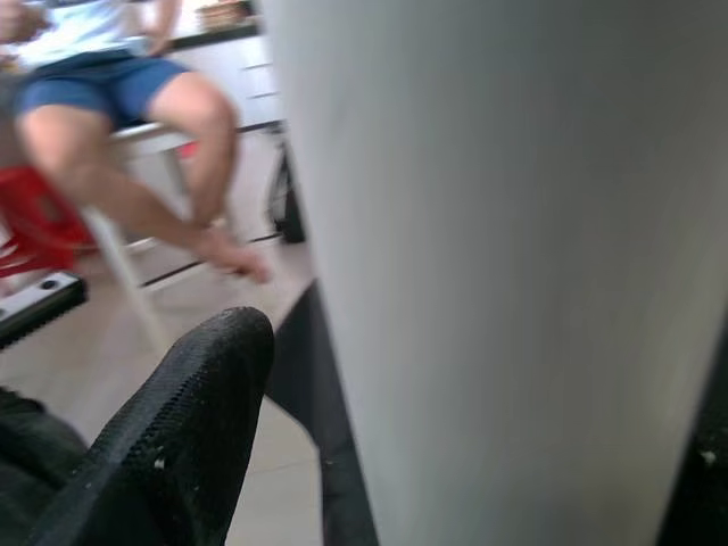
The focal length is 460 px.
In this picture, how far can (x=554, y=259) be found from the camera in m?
0.05

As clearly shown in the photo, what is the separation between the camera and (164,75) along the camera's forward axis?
0.99 meters

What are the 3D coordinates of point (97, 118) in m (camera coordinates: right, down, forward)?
(-0.539, -0.300, 0.929)

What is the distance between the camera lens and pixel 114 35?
993 millimetres

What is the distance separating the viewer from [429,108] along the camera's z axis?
4.3 cm

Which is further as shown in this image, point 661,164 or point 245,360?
point 245,360

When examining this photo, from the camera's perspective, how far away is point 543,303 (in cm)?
5.0

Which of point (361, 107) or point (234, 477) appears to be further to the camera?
point (234, 477)

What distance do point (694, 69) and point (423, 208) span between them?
0.03 meters

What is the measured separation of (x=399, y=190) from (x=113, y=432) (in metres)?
0.05

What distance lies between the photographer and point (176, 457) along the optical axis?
61 mm

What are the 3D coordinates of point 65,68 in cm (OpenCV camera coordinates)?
(-60.8, -40.5, 93.7)

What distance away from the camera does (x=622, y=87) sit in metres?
0.04

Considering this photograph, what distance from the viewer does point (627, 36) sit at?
3.9cm

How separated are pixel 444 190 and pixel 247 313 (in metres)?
0.06

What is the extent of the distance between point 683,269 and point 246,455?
0.07m

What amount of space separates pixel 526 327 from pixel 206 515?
0.171ft

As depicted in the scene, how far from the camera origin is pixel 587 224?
4.5cm

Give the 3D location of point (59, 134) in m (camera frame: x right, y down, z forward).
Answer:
(-0.589, -0.257, 0.890)

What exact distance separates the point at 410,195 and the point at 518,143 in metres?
0.01
